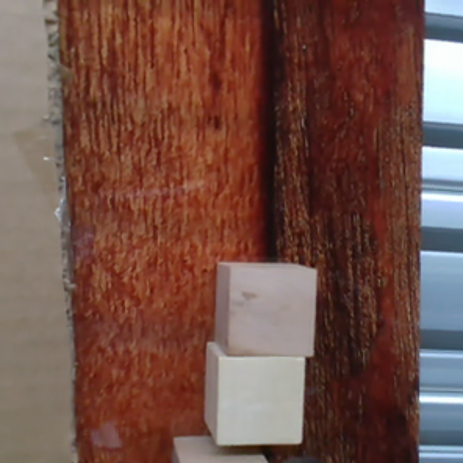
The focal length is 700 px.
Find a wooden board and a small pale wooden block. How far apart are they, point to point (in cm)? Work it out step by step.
Wooden board: at (165, 91), depth ≈ 25.2 cm
Small pale wooden block: at (266, 291), depth ≈ 23.4 cm
Difference across the image ≈ 7.9 cm
Depth difference = 25.2 − 23.4 = 1.8 cm
Total distance = √(difference across the image² + depth difference²) = √(7.9² + 1.8²) = 8.1 cm
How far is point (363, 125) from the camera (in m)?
0.27
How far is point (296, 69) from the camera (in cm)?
25.9
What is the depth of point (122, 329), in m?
0.26
